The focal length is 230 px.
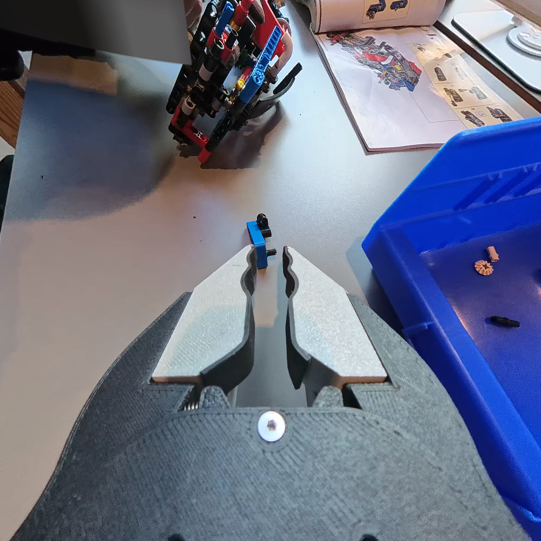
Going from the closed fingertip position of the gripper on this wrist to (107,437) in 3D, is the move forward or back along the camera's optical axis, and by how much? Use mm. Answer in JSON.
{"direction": "back", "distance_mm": 102}

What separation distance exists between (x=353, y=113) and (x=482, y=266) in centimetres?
20.7

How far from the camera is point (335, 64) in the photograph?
0.30 meters

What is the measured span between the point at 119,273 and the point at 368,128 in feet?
0.94

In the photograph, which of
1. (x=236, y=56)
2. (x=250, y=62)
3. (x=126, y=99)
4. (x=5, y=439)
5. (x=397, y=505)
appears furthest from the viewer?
(x=126, y=99)

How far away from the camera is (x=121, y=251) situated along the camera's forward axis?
180 mm

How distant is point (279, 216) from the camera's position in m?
0.20

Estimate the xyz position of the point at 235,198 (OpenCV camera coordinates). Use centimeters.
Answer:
(-3.2, -6.5, 20.7)

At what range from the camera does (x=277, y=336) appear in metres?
0.16

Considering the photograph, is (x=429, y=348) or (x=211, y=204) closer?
(x=429, y=348)

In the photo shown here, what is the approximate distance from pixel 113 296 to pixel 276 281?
0.12 metres

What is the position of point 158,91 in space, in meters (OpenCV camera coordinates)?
(-0.132, -0.210, 0.267)

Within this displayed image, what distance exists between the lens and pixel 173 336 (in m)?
0.07

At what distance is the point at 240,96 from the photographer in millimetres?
155

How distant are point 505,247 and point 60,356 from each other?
34.6 cm

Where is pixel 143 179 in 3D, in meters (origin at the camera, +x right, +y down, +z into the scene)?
(-0.118, -0.084, 0.211)

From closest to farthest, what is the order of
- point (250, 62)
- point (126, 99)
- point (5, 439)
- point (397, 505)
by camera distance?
point (397, 505)
point (5, 439)
point (250, 62)
point (126, 99)

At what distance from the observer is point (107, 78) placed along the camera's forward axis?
0.27 meters

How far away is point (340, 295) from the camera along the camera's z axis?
9.4 centimetres

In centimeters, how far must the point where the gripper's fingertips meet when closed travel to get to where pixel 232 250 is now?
4.4

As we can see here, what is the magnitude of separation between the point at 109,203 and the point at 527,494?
0.30 metres

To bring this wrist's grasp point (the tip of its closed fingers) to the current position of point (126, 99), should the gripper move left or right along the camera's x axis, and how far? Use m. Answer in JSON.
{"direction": "left", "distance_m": 0.163}

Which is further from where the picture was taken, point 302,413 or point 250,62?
point 250,62

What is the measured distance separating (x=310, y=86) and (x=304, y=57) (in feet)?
0.22

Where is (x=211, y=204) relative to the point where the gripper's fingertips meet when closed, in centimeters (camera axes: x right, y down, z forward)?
(-5.2, -4.5, 5.0)

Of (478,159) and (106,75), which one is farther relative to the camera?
(106,75)

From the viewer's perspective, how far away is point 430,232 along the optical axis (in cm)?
16.0
